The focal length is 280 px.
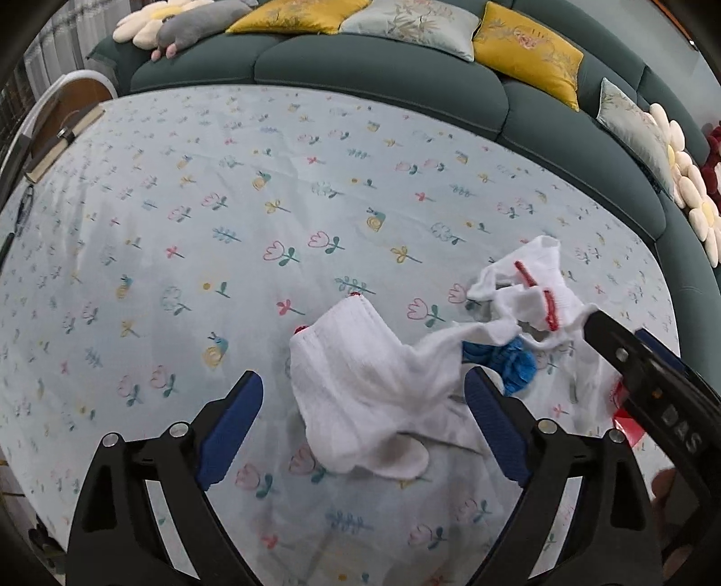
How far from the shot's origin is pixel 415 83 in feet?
1.71

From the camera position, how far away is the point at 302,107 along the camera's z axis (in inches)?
10.16

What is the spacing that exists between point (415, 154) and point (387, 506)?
0.27 meters

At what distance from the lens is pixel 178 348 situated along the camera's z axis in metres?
0.14

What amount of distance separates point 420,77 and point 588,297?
2.044 feet

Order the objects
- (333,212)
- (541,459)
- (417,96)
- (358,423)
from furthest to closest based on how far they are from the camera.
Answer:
1. (417,96)
2. (333,212)
3. (358,423)
4. (541,459)

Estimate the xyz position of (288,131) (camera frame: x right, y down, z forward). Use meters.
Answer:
(-0.072, -0.158, 0.233)

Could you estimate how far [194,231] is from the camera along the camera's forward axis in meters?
0.17

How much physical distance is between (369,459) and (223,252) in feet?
0.50

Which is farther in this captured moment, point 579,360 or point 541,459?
point 579,360

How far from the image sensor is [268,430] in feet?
0.41

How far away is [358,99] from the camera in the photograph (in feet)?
0.91

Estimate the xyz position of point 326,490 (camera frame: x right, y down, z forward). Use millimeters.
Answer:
(-17, 99, 114)

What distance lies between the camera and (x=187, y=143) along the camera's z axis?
0.718ft

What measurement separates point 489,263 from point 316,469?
6.87 inches

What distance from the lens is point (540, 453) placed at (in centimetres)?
5.9

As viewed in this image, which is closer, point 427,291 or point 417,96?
point 427,291

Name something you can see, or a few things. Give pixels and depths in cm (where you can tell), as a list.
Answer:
- flower-print tablecloth (225, 189): 19.2 cm
- round wooden side table (62, 112)
- crumpled blue scrap (514, 360): 13.5 cm
